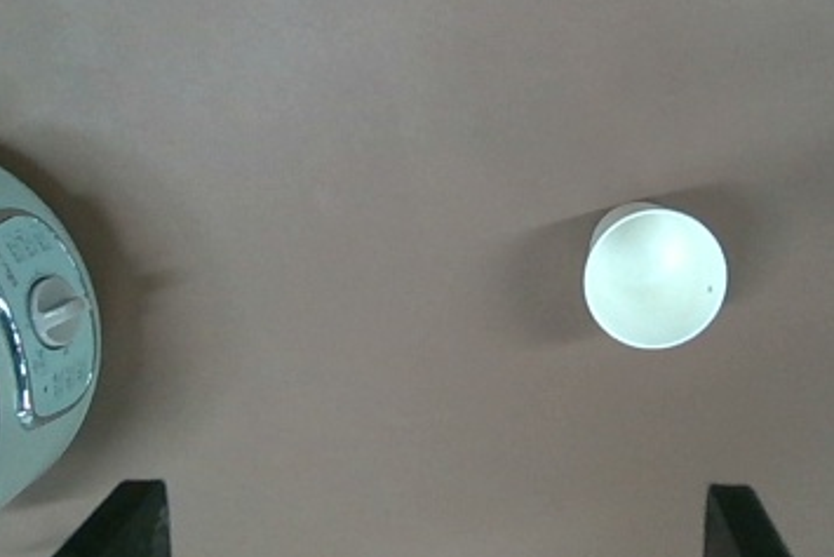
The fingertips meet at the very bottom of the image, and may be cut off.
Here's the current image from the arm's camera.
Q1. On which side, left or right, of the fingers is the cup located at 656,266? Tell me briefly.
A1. Right, that's it.

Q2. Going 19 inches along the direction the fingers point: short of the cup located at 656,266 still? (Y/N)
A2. N

